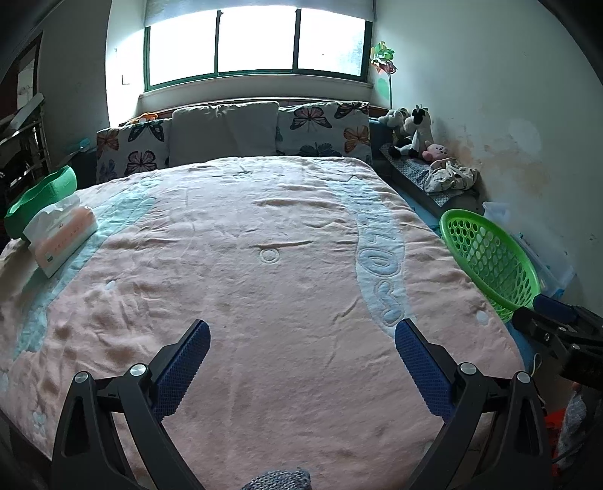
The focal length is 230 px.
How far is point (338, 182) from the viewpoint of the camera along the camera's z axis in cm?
48.9

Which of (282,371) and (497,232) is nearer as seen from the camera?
(282,371)

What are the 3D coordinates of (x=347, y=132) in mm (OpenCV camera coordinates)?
(258, -688, 1137)

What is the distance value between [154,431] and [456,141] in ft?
4.851

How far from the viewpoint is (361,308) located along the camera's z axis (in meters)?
0.239

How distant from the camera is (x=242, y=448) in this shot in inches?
4.99

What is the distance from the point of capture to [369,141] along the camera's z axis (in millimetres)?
1223

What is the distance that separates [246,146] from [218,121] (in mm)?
210

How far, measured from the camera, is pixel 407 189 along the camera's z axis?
47.08 inches

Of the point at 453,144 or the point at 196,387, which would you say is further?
the point at 453,144

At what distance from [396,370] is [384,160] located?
1.409 metres

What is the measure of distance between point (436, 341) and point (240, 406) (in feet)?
0.666

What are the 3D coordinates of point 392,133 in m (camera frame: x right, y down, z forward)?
(0.600, -0.804, 1.283)

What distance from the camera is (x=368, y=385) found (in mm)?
173

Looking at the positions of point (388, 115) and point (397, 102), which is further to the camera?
point (397, 102)

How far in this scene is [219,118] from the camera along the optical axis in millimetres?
986

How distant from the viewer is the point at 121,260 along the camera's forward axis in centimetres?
27.1

